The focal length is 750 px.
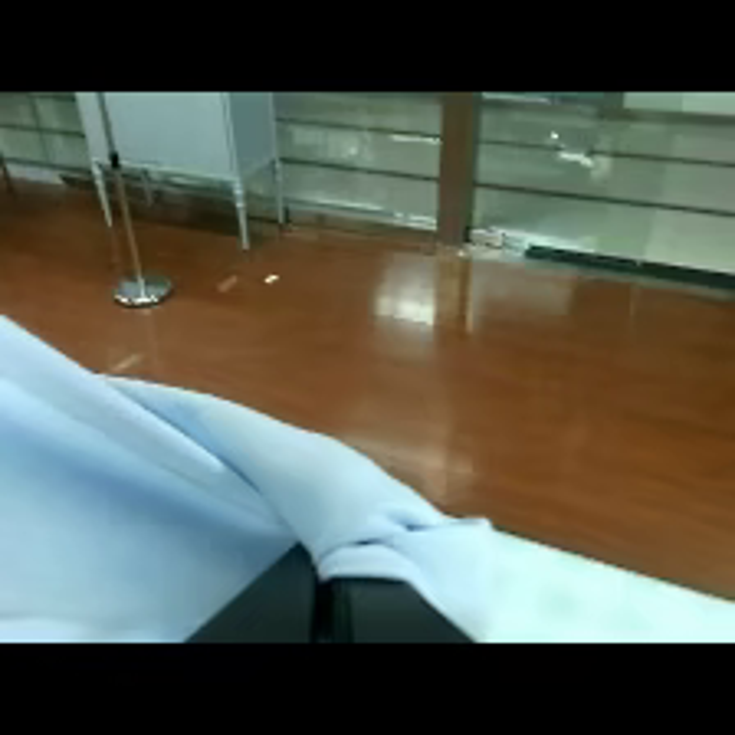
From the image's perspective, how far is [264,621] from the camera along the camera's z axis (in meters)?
0.138

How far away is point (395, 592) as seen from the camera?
0.154 metres
